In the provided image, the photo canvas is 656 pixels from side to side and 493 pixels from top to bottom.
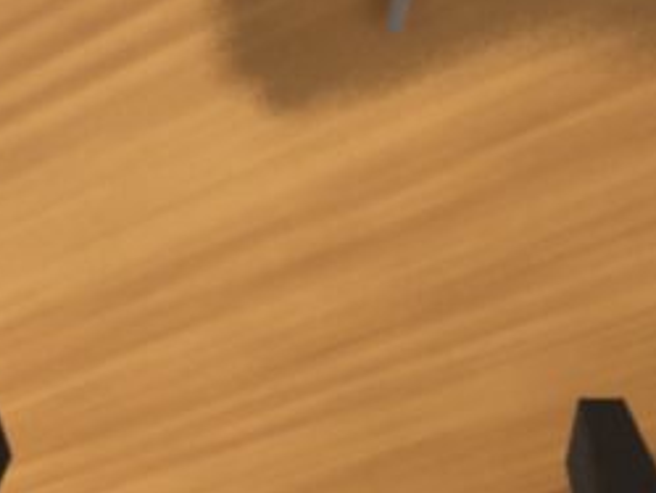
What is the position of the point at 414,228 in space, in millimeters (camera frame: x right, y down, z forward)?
(17, -4, 167)

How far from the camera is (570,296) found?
0.175 meters

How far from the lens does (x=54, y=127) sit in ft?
0.524

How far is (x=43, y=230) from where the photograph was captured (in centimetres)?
17.5

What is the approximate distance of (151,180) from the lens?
0.165 metres

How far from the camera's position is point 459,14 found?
0.140m

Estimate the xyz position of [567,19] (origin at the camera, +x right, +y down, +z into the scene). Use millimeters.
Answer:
(40, -38, 139)

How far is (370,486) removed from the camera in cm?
21.6

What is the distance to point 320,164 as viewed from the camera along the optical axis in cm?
16.0

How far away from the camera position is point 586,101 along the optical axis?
0.148 metres

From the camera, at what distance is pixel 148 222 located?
17.1 centimetres
